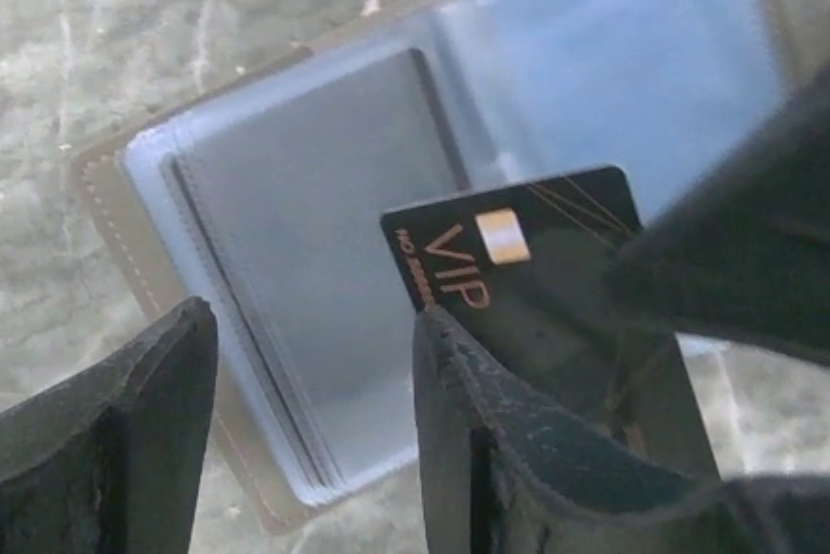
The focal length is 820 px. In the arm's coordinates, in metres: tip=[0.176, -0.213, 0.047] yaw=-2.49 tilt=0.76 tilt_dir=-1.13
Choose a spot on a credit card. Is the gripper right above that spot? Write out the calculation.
Credit card: pixel (505, 250)
Where the gripper would land: (284, 272)
Error right in the picture ~ 0.041 m
Error up in the picture ~ 0.010 m
Picture right, in the arm's axes = (cos(yaw), sin(yaw)) = (cos(-2.49), sin(-2.49)) = (-0.795, -0.606)
Picture up, in the arm's axes = (-sin(yaw), cos(yaw)) = (0.606, -0.795)
Move = error right * picture right + error up * picture up = 0.041 * (-0.795, -0.606) + 0.010 * (0.606, -0.795) = (-0.027, -0.033) m
Goal = tip + move = (0.176, -0.213) + (-0.027, -0.033) = (0.149, -0.246) m
Distance to move = sqrt((-0.027)**2 + (-0.033)**2) = 0.043 m
Lined up (within 0.02 m)? 0.043 >= 0.02, so no
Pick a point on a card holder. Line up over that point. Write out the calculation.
Card holder: pixel (600, 55)
Where the gripper would land: (284, 272)
Error right in the picture ~ 0.068 m
Error up in the picture ~ 0.050 m
Picture right, in the arm's axes = (cos(yaw), sin(yaw)) = (cos(-2.49), sin(-2.49)) = (-0.795, -0.606)
Picture up, in the arm's axes = (-sin(yaw), cos(yaw)) = (0.606, -0.795)
Move = error right * picture right + error up * picture up = 0.068 * (-0.795, -0.606) + 0.050 * (0.606, -0.795) = (-0.024, -0.081) m
Goal = tip + move = (0.176, -0.213) + (-0.024, -0.081) = (0.152, -0.294) m
Distance to move = sqrt((-0.024)**2 + (-0.081)**2) = 0.084 m
Lined up to begin with (within 0.02 m)? 0.084 >= 0.02, so no
